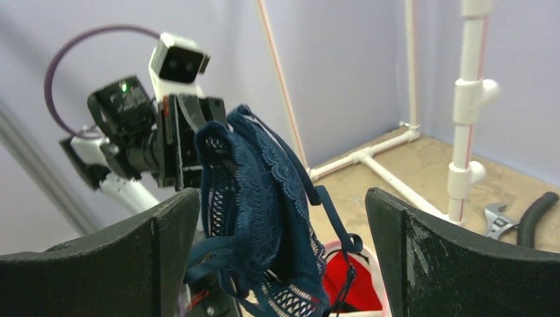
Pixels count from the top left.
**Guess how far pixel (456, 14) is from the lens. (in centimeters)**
68.7 centimeters

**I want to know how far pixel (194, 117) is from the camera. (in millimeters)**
283 millimeters

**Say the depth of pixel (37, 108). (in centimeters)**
62.3 centimeters

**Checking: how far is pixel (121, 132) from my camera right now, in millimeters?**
334 millimeters

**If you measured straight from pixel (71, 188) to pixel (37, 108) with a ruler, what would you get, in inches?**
8.1 inches

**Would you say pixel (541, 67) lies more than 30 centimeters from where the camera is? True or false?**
True

